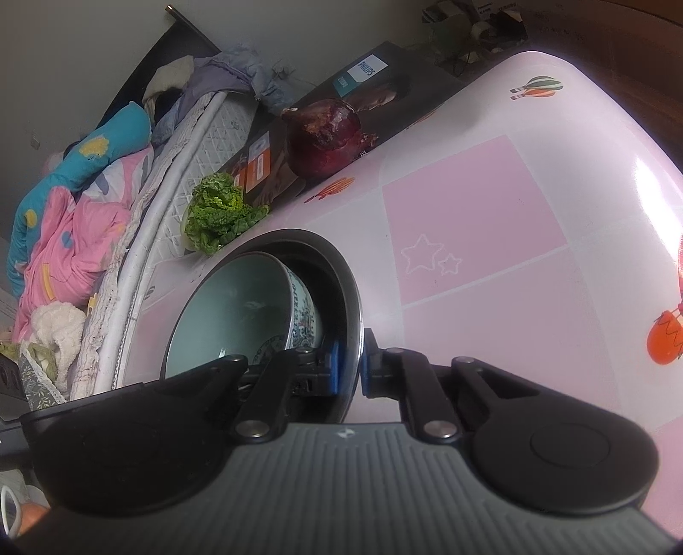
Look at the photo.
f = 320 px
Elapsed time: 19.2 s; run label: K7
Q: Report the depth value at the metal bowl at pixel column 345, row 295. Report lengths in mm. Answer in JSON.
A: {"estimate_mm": 139}
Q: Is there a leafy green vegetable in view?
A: Yes, there is.
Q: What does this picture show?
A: A black gripper is at a pale green bowl sitting inside a dark bowl on a pink and white patterned surface, with a red onion and leafy greens behind and a bed piled with fabrics in the background.
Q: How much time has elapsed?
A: 19.2 s
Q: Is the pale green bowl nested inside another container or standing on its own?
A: Nested inside a dark bowl
